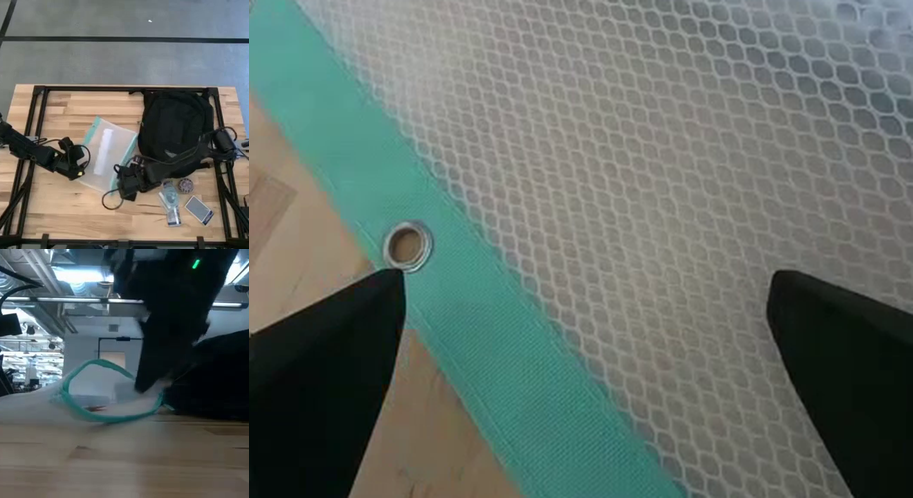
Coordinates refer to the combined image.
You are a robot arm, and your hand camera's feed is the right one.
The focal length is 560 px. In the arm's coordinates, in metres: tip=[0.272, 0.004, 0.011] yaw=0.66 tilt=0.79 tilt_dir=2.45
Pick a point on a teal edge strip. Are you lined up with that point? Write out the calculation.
Teal edge strip: pixel (356, 183)
Spot straight below the gripper: (592, 330)
Gap right in the picture ≈ -0.065 m
Gap up in the picture ≈ 0.044 m
Picture right, in the arm's axes = (cos(yaw), sin(yaw)) = (cos(0.66), sin(0.66)) = (0.790, 0.613)
Picture up, in the arm's axes = (-sin(yaw), cos(yaw)) = (-0.613, 0.790)
Move = gap right × picture right + gap up × picture up = -0.065 × (0.790, 0.613) + 0.044 × (-0.613, 0.790) = (-0.078, -0.005) m
Goal = tip + move = (0.272, 0.004) + (-0.078, -0.005) = (0.194, -0.001) m
Distance to move = √((-0.078)² + (-0.005)²) = 0.078 m
Lined up (within 0.02 m)? 0.078 ≥ 0.02, so no
